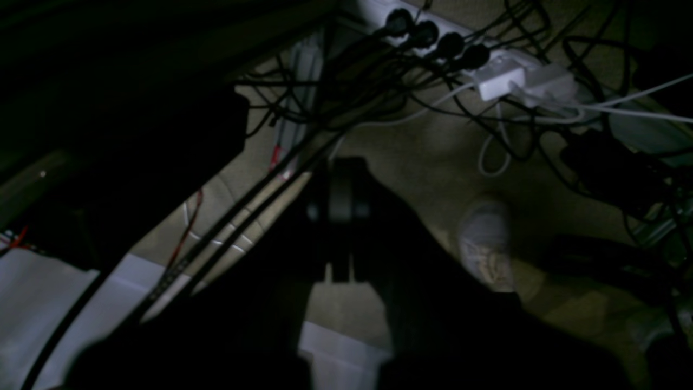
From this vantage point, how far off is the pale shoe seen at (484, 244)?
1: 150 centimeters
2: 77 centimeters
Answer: 2
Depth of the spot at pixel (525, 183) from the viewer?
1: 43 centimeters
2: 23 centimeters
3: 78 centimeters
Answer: 3
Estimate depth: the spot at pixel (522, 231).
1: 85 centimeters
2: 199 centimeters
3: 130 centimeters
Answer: 1
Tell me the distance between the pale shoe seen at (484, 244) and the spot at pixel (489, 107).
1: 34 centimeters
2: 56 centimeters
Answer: 1
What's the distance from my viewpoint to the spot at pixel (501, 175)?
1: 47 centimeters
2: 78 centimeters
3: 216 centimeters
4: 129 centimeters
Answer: 2
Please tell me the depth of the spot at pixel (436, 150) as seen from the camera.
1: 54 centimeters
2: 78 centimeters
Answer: 2
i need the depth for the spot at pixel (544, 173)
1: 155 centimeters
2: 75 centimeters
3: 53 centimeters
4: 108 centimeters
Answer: 2
